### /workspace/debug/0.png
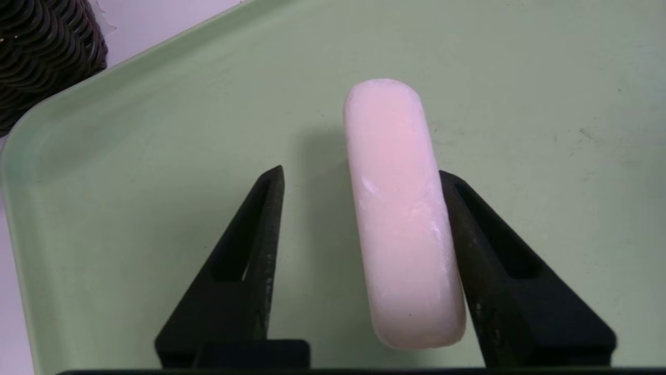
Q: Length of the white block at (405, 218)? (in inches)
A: 3.2 inches
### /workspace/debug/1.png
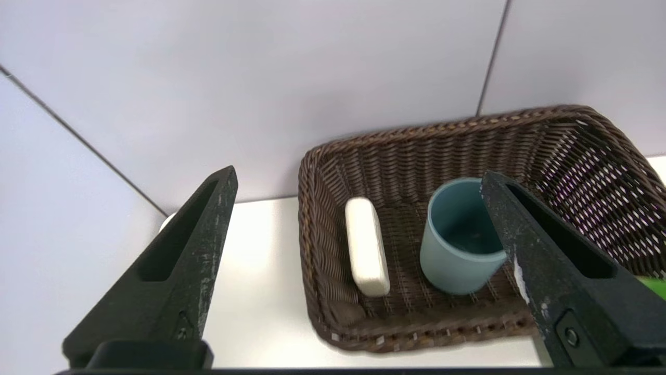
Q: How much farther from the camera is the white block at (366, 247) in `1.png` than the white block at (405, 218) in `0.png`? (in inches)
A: 8.2 inches
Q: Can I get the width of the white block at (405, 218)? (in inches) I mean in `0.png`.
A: 1.0 inches
